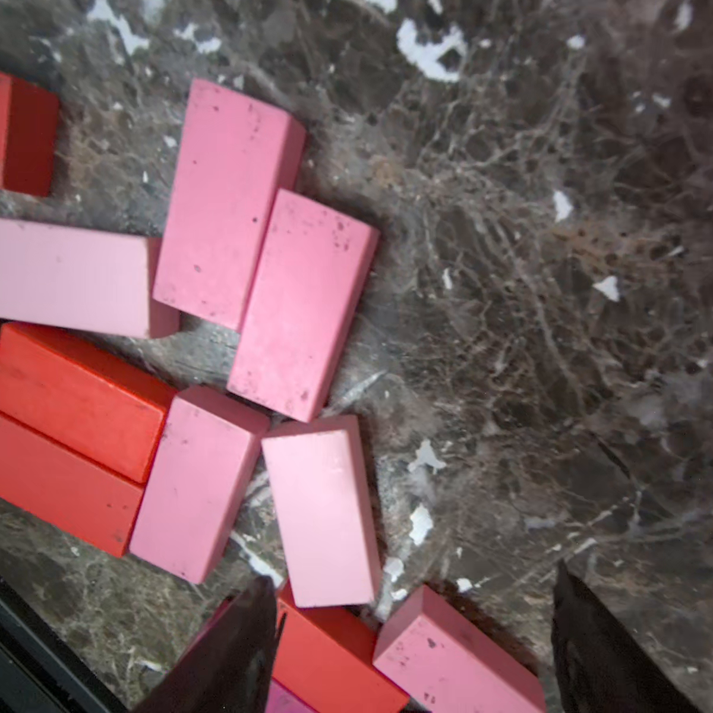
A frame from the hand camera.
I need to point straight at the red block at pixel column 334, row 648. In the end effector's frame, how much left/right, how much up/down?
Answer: To line the gripper up with the red block at pixel column 334, row 648 in its own frame, it should move 2.9cm to the left and 6.1cm down.
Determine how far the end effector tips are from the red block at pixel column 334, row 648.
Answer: Measured at the fingertips, my distance to the red block at pixel column 334, row 648 is 7.2cm.
